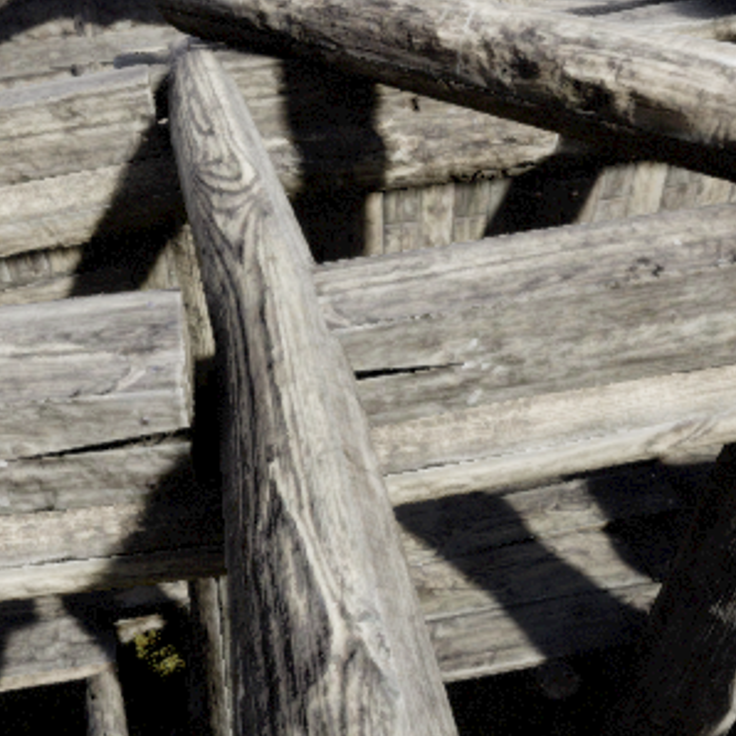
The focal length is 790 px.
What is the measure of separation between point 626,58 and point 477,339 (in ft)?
4.56

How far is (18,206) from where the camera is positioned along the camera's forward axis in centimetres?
425

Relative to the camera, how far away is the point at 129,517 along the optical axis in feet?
7.58

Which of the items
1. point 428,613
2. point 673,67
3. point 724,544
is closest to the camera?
point 673,67

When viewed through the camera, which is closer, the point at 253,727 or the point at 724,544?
the point at 253,727

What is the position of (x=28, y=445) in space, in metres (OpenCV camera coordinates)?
(-0.97, 0.22, 2.13)

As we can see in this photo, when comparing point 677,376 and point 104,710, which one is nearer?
point 677,376

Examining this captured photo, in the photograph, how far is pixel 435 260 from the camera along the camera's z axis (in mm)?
2635

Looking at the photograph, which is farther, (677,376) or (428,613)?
(428,613)

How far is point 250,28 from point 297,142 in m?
0.64

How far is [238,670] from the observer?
4.98 ft

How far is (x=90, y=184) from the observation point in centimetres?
428

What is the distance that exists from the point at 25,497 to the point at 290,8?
9.60 ft

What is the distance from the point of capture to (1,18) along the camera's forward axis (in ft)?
36.3

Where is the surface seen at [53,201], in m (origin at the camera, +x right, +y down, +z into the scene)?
(-1.78, -0.93, 4.27)

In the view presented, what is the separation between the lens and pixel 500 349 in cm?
253

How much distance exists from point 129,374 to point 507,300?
3.72ft

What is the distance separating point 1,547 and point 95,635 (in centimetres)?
299

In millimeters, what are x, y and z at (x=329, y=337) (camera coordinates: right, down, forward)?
(-122, -87, 2293)

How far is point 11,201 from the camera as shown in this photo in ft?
13.9

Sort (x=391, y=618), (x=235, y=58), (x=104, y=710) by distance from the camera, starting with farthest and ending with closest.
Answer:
(x=104, y=710), (x=235, y=58), (x=391, y=618)

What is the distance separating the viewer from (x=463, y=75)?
11.6 feet

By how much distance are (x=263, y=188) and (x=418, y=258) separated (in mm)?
686
